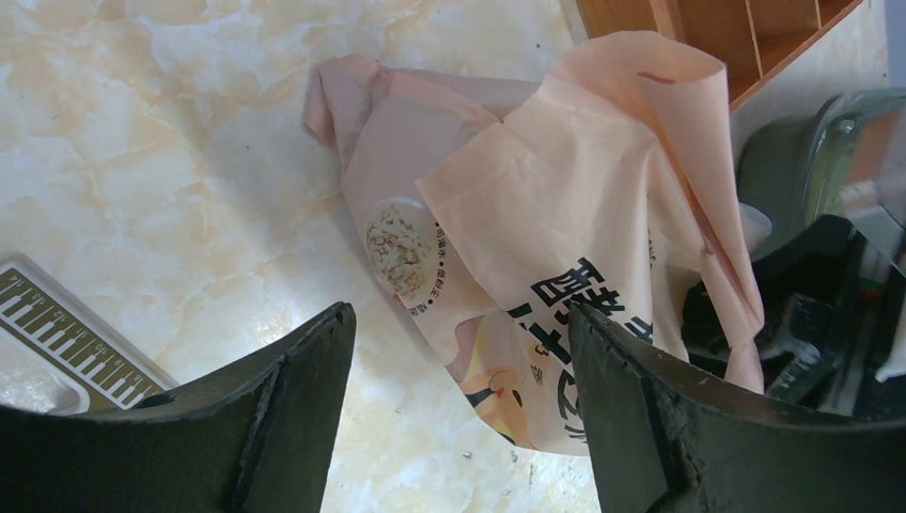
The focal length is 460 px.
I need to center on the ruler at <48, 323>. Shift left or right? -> Left for the ruler at <48, 323>.
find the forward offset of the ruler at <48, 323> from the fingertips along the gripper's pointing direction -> Approximately 10 mm.
